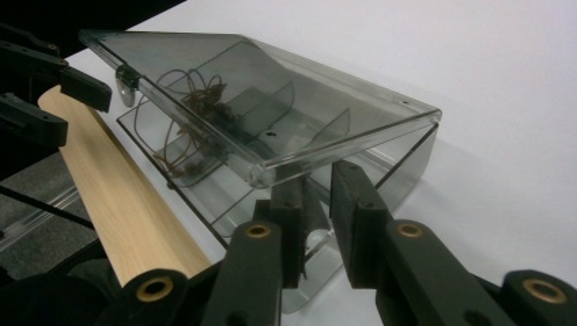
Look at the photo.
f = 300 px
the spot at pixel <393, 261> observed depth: 6 centimeters
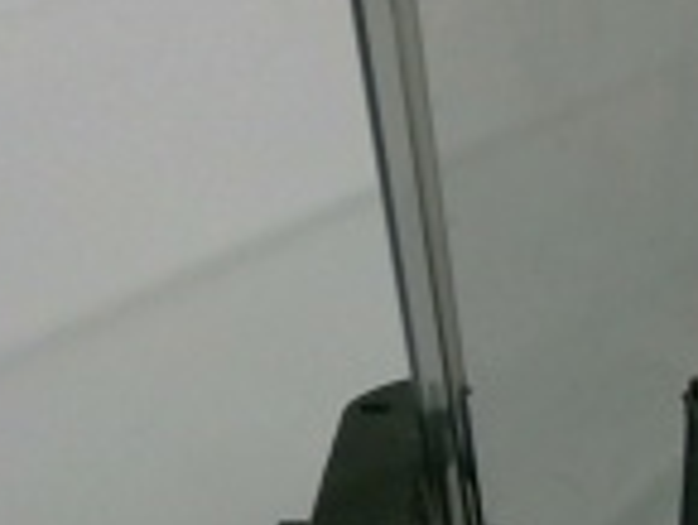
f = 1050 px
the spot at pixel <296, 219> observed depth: 26 centimeters
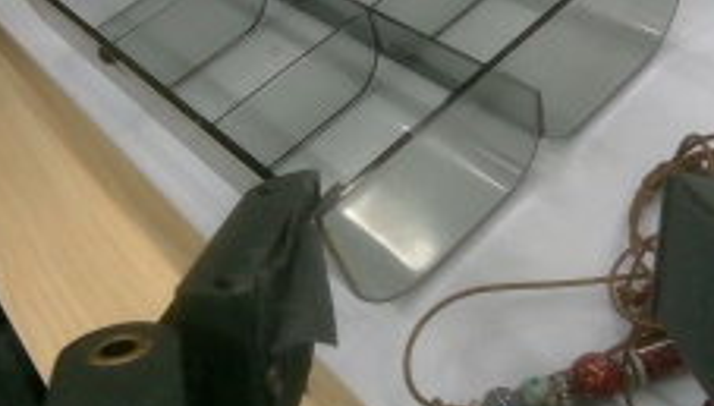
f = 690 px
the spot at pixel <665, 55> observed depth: 18 centimeters
